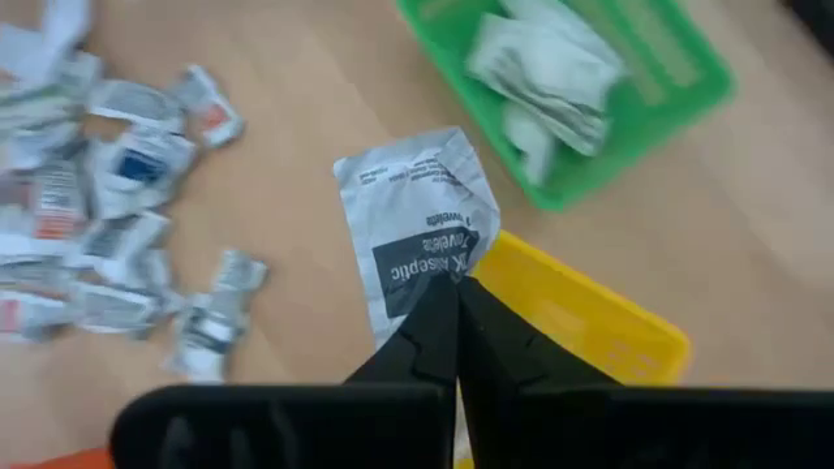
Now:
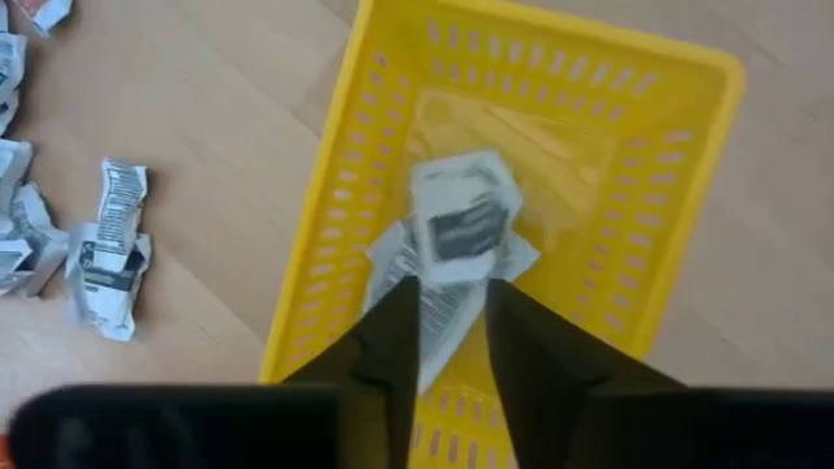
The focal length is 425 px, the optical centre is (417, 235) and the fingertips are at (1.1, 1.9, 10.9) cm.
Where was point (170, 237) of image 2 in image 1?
[262, 317]
